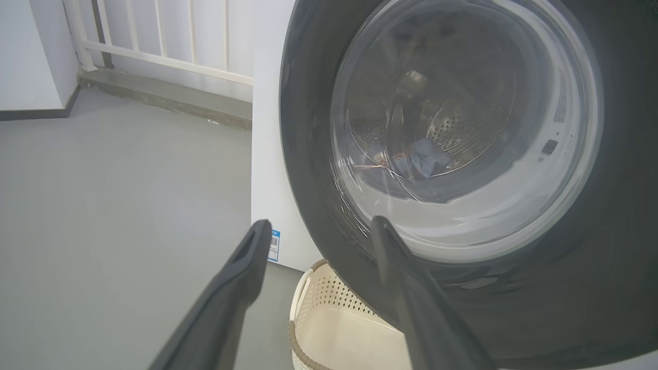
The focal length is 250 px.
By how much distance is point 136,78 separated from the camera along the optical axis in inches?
49.37

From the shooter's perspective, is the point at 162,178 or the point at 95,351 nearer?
the point at 95,351

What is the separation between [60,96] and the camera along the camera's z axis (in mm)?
1007

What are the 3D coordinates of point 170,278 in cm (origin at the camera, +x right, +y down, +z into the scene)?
(-36.0, 22.2, 55.0)

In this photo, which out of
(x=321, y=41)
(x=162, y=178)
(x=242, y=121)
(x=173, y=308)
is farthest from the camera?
(x=242, y=121)

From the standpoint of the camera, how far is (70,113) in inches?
41.96

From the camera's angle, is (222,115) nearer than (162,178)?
No

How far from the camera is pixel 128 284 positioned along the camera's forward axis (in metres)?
0.517

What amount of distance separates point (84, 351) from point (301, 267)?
16.43 inches

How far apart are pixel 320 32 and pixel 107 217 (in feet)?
2.437

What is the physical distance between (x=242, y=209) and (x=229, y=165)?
0.247 meters

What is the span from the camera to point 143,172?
833 millimetres

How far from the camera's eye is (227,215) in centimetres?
74.2

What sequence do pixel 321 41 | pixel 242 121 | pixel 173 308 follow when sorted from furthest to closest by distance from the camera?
pixel 242 121
pixel 173 308
pixel 321 41

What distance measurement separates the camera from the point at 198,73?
3.933ft

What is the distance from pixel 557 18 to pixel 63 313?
907 mm

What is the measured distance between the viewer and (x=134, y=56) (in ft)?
3.858

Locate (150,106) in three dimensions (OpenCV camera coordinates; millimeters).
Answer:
(-926, -380, 1255)

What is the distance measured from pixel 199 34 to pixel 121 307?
3.556ft

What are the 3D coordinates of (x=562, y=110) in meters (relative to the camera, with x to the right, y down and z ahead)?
(0.324, -0.098, 0.337)

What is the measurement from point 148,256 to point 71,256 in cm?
17.0

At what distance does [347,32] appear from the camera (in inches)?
13.13

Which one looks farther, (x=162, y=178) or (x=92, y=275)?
(x=162, y=178)
